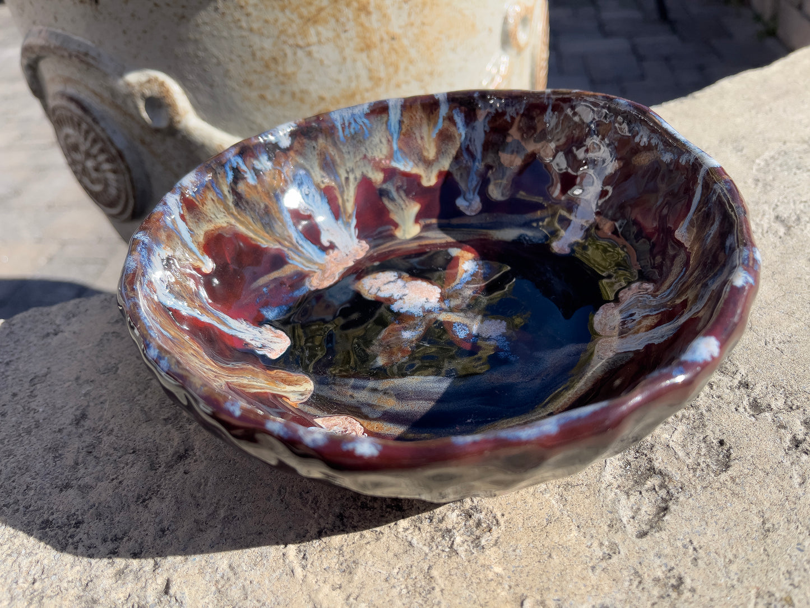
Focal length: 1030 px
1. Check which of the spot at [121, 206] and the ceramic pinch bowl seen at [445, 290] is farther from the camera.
The spot at [121, 206]
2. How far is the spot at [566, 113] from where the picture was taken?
12.0 in
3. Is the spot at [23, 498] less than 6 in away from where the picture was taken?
No
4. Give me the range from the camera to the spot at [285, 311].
11.7 in
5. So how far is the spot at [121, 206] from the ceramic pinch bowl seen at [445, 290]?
5.6 in
